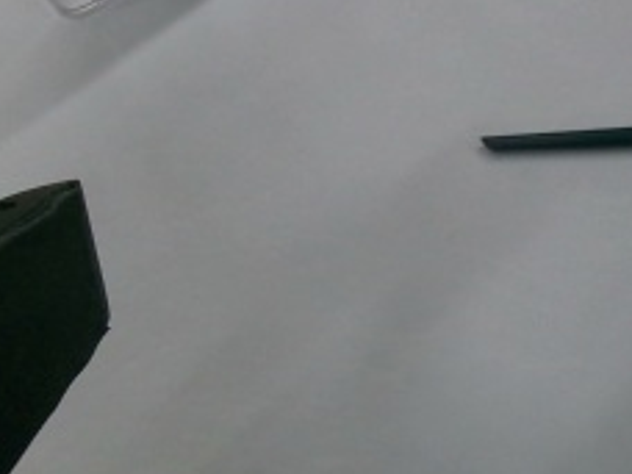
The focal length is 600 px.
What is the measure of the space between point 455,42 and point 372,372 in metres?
0.12

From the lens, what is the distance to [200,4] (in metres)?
0.23

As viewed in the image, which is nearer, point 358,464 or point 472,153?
point 358,464

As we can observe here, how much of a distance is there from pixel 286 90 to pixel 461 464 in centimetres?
13.5

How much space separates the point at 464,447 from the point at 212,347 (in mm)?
79

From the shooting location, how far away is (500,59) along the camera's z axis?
213 millimetres

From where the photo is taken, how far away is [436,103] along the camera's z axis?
20.8 cm

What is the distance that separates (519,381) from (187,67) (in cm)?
15.3

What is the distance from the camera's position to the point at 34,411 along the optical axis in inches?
2.99

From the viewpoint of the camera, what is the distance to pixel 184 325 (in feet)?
0.60

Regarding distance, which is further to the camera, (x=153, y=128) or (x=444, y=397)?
(x=153, y=128)

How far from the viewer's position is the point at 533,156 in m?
0.20

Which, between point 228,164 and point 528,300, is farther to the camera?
point 228,164

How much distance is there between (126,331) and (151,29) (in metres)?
0.11

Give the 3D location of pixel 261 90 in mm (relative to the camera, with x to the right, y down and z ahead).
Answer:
(-18, -51, 213)

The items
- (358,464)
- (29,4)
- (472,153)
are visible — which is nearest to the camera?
(358,464)

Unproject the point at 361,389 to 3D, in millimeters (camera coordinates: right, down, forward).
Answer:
(14, 45, 174)

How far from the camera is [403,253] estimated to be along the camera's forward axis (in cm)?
18.8

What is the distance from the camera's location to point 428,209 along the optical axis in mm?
193

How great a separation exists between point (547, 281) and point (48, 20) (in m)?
0.20

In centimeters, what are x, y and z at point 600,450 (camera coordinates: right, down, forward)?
(8.1, 6.1, 16.4)

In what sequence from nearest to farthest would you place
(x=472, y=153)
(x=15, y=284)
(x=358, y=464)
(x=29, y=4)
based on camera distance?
(x=15, y=284) → (x=358, y=464) → (x=472, y=153) → (x=29, y=4)

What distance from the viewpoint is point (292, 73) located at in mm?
215
